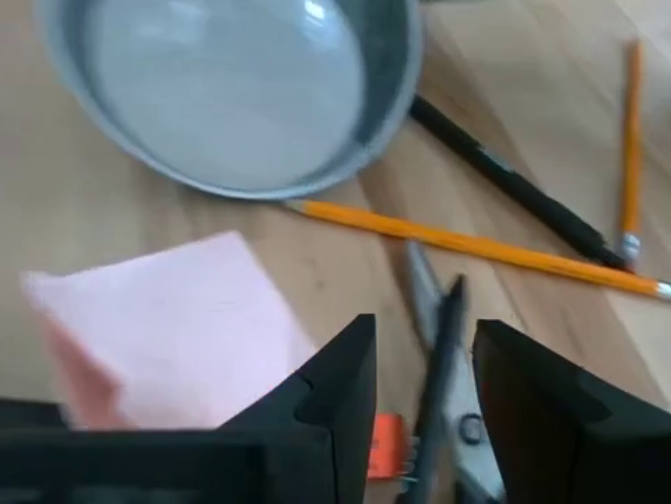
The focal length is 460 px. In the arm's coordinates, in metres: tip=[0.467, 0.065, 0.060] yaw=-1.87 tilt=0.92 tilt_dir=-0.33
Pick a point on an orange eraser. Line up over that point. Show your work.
Orange eraser: pixel (386, 450)
Where the gripper would land: (410, 399)
Gap right in the picture ≈ -0.008 m
Gap up in the picture ≈ -0.017 m
Picture right, in the arm's axes = (cos(yaw), sin(yaw)) = (cos(-1.87), sin(-1.87)) = (-0.295, -0.956)
Picture up, in the arm's axes = (-sin(yaw), cos(yaw)) = (0.956, -0.295)
Move = gap right × picture right + gap up × picture up = -0.008 × (-0.295, -0.956) + (-0.017) × (0.956, -0.295) = (-0.014, 0.013) m
New position = tip + move = (0.467, 0.065) + (-0.014, 0.013) = (0.453, 0.078) m
Distance to move = √((-0.014)² + 0.013²) = 0.019 m
Lined up already (within 0.02 m)? 0.019 < 0.02, so yes
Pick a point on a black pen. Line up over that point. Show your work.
Black pen: pixel (566, 224)
Where the gripper would land: (410, 399)
Gap right in the picture ≈ 0.074 m
Gap up in the picture ≈ 0.077 m
Picture right, in the arm's axes = (cos(yaw), sin(yaw)) = (cos(-1.87), sin(-1.87)) = (-0.295, -0.956)
Picture up, in the arm's axes = (-sin(yaw), cos(yaw)) = (0.956, -0.295)
Move = gap right × picture right + gap up × picture up = 0.074 × (-0.295, -0.956) + 0.077 × (0.956, -0.295) = (0.052, -0.093) m
New position = tip + move = (0.467, 0.065) + (0.052, -0.093) = (0.519, -0.028) m
Distance to move = √(0.052² + (-0.093)²) = 0.107 m
Lined up already (within 0.02 m)? 0.107 ≥ 0.02, so no
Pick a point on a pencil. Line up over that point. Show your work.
Pencil: pixel (473, 245)
Where the gripper would land: (410, 399)
Gap right in the picture ≈ 0.029 m
Gap up in the picture ≈ 0.064 m
Picture right, in the arm's axes = (cos(yaw), sin(yaw)) = (cos(-1.87), sin(-1.87)) = (-0.295, -0.956)
Picture up, in the arm's axes = (-sin(yaw), cos(yaw)) = (0.956, -0.295)
Move = gap right × picture right + gap up × picture up = 0.029 × (-0.295, -0.956) + 0.064 × (0.956, -0.295) = (0.053, -0.047) m
New position = tip + move = (0.467, 0.065) + (0.053, -0.047) = (0.520, 0.018) m
Distance to move = √(0.053² + (-0.047)²) = 0.071 m
Lined up already (within 0.02 m)? 0.071 ≥ 0.02, so no
